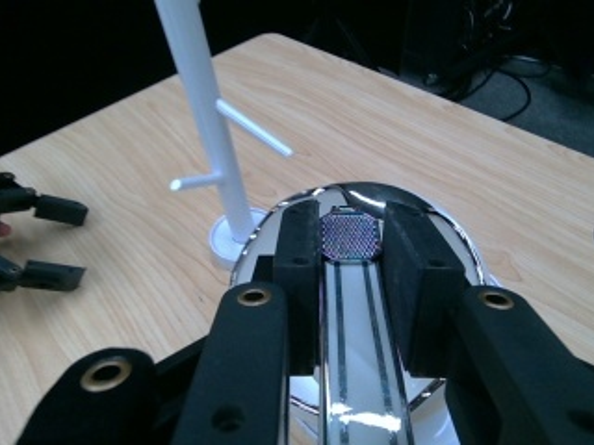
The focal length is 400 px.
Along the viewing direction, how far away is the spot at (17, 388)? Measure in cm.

About 28.6 cm from the camera.

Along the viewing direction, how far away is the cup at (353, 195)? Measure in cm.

About 20.7 cm from the camera.

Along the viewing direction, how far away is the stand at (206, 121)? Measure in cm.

About 25.0 cm from the camera.

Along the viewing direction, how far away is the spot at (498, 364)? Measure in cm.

About 5.6 cm from the camera.

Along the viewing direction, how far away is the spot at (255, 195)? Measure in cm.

About 38.7 cm from the camera.

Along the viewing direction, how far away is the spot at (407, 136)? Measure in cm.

About 42.1 cm from the camera.

